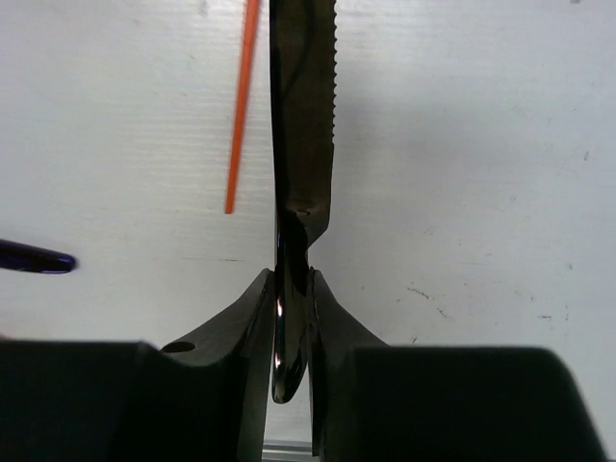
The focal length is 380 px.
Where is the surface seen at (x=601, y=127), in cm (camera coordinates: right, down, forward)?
(14.7, -5.5, 18.7)

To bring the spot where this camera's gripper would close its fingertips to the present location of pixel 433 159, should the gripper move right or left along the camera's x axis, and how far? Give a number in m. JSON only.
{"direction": "right", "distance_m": 0.071}

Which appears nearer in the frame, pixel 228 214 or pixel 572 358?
pixel 228 214

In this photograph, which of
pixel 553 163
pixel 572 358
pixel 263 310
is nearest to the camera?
pixel 263 310

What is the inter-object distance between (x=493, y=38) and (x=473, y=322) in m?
0.162

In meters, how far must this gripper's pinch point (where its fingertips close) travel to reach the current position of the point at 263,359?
0.056

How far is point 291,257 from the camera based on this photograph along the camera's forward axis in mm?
130

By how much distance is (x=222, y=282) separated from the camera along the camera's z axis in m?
0.229

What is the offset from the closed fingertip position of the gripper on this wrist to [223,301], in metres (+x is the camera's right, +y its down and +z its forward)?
(-0.047, 0.024, 0.086)

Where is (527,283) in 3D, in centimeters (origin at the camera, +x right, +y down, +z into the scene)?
(13.3, 2.8, 22.6)

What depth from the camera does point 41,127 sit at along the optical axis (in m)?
0.191

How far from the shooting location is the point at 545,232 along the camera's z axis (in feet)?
0.693

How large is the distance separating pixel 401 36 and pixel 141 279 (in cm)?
19.6

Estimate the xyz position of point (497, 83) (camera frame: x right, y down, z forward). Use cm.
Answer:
(9.0, -7.4, 17.9)

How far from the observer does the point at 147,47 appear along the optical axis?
0.175 m

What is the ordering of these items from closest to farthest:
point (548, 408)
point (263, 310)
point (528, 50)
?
1. point (548, 408)
2. point (263, 310)
3. point (528, 50)

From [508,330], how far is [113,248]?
25.1 centimetres

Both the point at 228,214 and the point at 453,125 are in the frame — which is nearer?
the point at 453,125

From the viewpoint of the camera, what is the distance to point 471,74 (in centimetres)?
17.7

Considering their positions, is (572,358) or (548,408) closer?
(548,408)

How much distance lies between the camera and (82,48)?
0.576ft

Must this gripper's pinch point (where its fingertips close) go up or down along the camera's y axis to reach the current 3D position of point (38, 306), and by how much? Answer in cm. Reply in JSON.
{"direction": "down", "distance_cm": 2.8}

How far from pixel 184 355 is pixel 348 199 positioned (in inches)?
6.80

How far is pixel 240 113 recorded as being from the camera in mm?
187

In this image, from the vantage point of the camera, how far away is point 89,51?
0.176 meters
